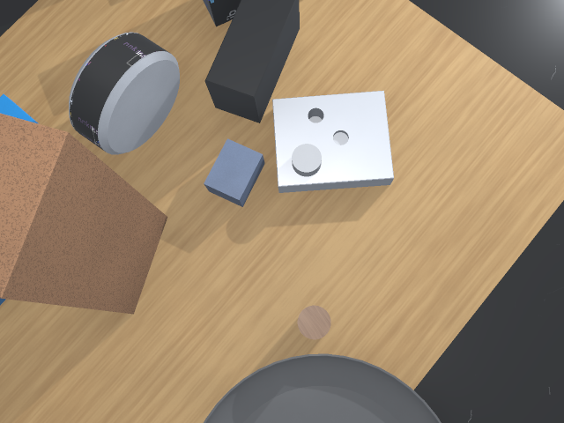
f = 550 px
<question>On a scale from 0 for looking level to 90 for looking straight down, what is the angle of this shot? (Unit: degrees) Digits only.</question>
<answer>77</answer>
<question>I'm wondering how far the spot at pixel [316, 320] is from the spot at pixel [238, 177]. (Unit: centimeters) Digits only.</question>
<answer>12</answer>
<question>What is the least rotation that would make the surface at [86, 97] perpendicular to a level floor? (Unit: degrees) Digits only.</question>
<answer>58</answer>
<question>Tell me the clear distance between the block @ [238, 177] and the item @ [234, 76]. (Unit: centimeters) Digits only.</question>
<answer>3</answer>
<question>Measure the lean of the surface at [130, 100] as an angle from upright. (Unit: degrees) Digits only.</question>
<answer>0</answer>
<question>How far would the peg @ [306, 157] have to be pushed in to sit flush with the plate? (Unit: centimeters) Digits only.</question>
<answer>1</answer>
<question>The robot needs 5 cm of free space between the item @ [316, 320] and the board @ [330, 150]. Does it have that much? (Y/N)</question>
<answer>Y</answer>
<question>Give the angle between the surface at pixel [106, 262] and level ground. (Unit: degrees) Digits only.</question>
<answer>90</answer>
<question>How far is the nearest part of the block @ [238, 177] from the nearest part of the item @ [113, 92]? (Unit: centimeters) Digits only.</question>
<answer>6</answer>
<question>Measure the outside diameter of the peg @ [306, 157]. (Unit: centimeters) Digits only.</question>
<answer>2</answer>
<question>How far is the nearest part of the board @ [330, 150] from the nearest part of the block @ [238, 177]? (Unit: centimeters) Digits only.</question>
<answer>1</answer>
